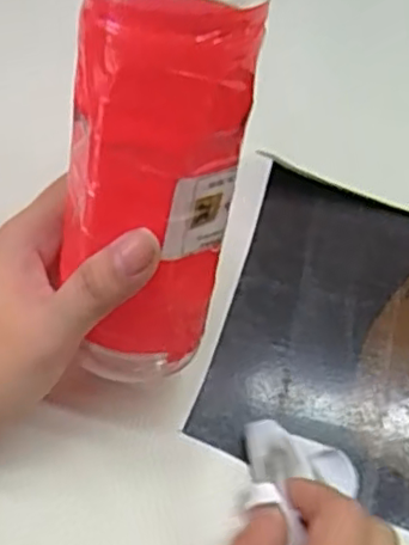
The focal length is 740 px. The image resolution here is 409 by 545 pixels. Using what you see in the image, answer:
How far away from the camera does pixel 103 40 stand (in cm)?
24.0

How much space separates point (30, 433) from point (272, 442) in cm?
10.8

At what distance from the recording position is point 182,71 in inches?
9.08

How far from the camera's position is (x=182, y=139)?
24.2 cm

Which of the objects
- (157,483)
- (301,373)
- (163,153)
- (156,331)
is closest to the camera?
(163,153)

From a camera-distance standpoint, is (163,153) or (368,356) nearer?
(163,153)

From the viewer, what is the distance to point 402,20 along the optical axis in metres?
1.044

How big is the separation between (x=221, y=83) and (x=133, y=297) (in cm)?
8.1

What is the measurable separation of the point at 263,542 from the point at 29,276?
142 mm

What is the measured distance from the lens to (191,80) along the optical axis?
0.760 feet

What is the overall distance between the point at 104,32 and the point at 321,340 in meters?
0.191

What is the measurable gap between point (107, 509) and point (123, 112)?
0.567ft

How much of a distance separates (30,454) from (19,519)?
29 millimetres

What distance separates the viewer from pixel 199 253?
280 mm

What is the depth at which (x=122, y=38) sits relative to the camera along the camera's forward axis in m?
0.233

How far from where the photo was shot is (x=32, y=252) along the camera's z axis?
29.8cm

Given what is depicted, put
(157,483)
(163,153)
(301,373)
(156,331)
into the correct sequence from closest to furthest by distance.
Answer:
(163,153) < (156,331) < (157,483) < (301,373)

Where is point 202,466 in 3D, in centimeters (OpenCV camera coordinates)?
(-0.1, 8.6, 32.6)

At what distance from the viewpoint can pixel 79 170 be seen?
268 millimetres

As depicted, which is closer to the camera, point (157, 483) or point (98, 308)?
point (98, 308)

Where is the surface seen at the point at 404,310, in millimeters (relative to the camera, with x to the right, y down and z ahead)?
(96, 19, 378)

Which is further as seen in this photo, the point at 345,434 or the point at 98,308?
the point at 345,434

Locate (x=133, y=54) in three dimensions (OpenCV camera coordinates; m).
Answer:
(-0.022, -0.067, 0.231)
